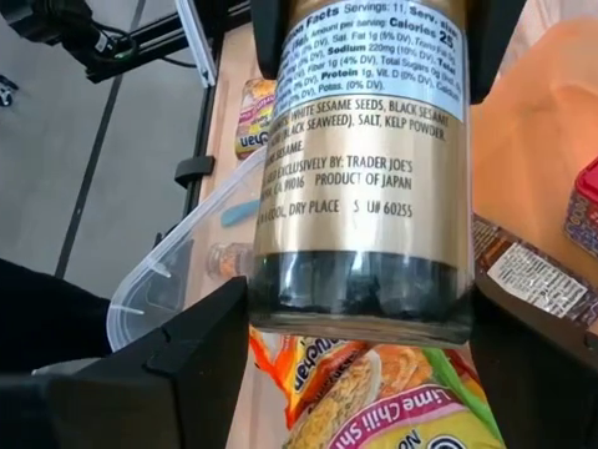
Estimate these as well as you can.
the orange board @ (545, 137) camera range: 13.9 inches
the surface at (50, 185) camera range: 91.1 inches
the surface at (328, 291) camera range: 3.3 inches
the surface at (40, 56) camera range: 121.1 inches
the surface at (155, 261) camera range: 11.5 inches
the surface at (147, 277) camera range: 11.6 inches
